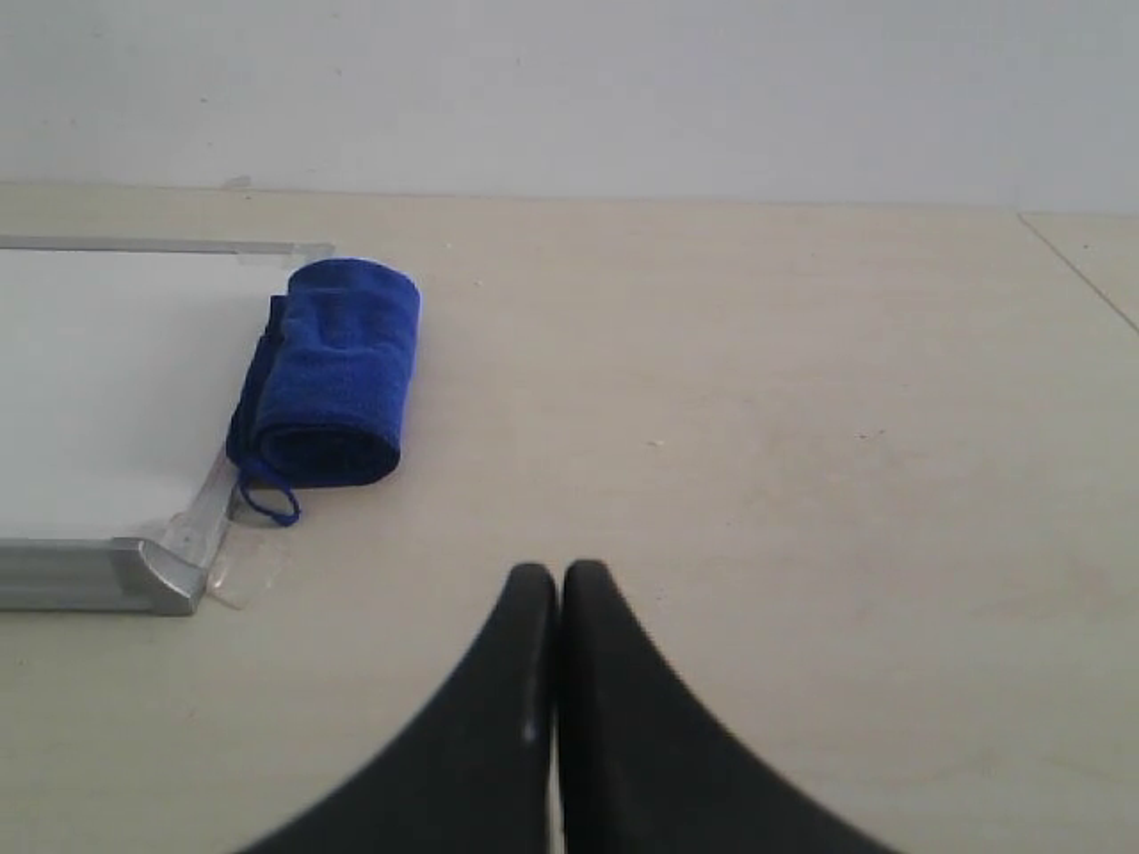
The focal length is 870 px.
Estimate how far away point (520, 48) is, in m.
0.614
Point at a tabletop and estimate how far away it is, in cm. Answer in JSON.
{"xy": [1077, 267], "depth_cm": 60.5}
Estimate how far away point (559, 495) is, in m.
0.400
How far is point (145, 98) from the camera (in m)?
0.638
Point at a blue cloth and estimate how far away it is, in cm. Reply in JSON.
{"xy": [330, 374], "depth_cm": 40.2}
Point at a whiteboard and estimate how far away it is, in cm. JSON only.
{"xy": [107, 374], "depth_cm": 46.7}
